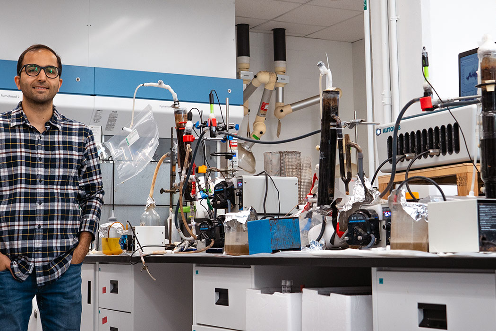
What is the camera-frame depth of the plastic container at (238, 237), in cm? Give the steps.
Opposite edges: (235, 219), (235, 255)
True size across the view ≈ 12.4 cm
Apparent size = 255 - 219 = 36 px
Focal length ≈ 630 px
Depth = focal length * true size / apparent size = 630 * 12.4 / 36 = 217.0 cm
